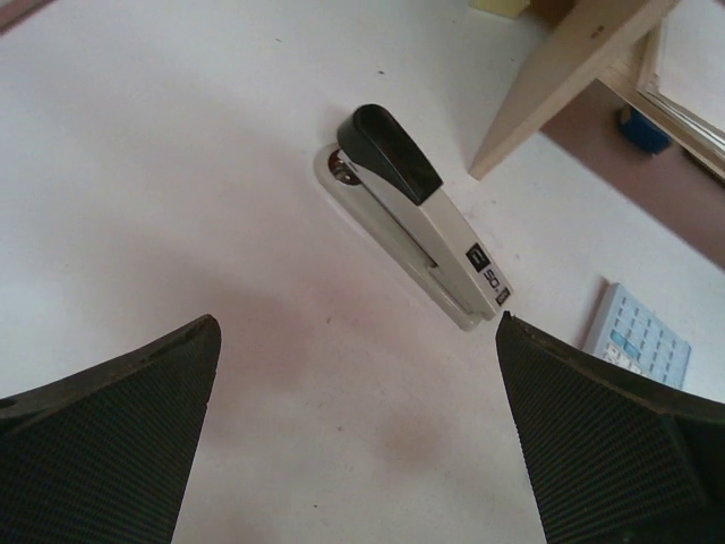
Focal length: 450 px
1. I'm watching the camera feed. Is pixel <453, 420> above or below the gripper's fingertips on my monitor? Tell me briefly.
In the picture, pixel <453, 420> is below the gripper's fingertips.
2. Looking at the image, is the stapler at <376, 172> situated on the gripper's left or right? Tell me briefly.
For alignment with the stapler at <376, 172>, the direction of travel is right.
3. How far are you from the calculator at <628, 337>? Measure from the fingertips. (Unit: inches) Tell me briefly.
Measured at the fingertips, my distance to the calculator at <628, 337> is 10.1 in.
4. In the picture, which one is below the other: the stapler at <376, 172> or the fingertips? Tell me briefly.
In the picture, the fingertips are below the stapler at <376, 172>.
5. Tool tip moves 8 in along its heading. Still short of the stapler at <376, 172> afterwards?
No.
